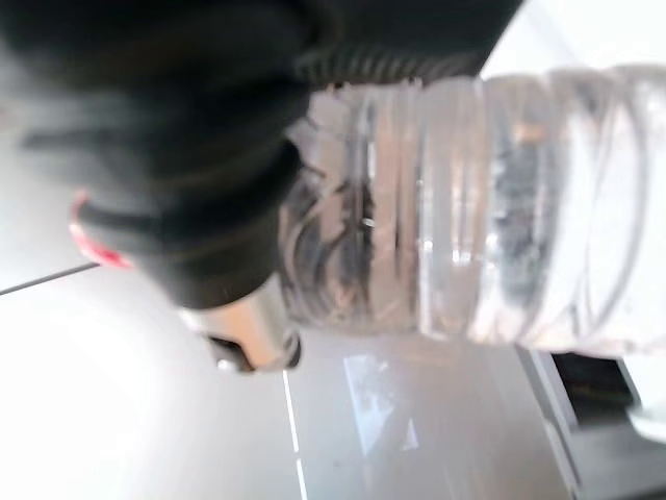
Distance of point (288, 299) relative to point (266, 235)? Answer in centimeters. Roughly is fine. They're about 3 centimeters apart.
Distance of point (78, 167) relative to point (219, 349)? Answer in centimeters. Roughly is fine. They're about 6 centimeters apart.
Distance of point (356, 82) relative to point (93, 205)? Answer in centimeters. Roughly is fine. They're about 7 centimeters apart.
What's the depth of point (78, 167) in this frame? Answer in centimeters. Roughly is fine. I'd say 7 centimeters.
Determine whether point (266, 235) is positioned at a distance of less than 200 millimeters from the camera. Yes
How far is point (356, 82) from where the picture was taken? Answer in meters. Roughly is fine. Maybe 0.08 meters.
